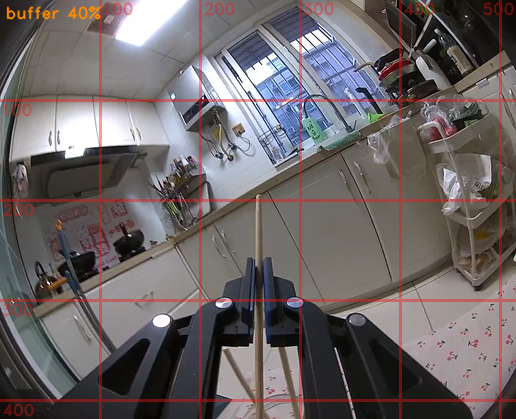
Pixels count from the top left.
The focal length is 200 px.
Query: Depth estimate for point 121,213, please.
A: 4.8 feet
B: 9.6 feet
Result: A
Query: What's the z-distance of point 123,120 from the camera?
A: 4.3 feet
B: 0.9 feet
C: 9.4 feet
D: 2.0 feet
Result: A
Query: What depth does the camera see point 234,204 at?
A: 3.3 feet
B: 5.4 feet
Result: A
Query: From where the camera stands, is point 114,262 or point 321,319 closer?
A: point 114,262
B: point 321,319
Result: B
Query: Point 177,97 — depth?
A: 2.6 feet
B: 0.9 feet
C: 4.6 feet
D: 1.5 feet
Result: C
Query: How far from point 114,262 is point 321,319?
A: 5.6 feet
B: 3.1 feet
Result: A
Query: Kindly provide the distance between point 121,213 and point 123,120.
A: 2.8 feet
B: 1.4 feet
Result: A
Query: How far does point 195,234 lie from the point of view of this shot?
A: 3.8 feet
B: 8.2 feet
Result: A
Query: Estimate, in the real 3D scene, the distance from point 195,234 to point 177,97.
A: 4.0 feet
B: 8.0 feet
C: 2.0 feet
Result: A
